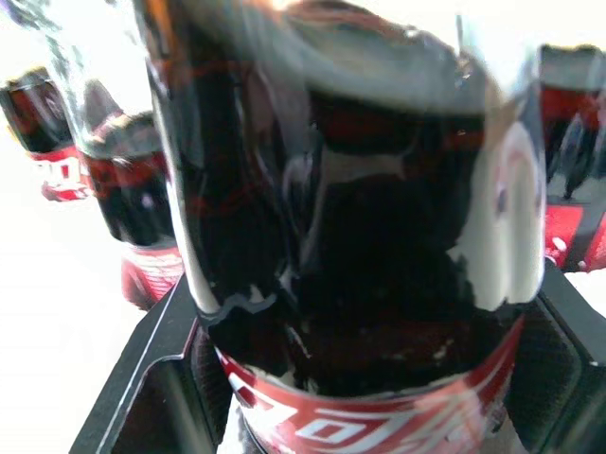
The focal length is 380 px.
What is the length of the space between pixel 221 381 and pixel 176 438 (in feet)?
0.038

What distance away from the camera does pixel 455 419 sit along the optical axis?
0.059 metres

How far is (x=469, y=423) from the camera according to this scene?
62mm

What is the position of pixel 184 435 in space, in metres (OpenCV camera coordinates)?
(-0.020, 0.037, 0.065)

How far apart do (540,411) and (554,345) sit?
13mm

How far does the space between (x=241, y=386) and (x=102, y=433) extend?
0.022 m

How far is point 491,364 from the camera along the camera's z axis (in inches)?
2.37

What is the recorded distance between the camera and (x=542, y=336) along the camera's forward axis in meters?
0.063

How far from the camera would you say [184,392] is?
0.203 ft

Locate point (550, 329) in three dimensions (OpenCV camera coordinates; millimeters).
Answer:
(41, 17, 61)

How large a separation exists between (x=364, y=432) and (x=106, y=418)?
0.038 metres

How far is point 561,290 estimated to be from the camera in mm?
65

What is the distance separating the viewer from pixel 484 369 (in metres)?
0.059

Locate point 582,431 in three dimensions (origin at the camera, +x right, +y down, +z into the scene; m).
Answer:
(0.045, 0.032, 0.058)

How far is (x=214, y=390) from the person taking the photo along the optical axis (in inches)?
2.62

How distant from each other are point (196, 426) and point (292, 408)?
2.0 centimetres

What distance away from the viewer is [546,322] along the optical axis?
61 mm
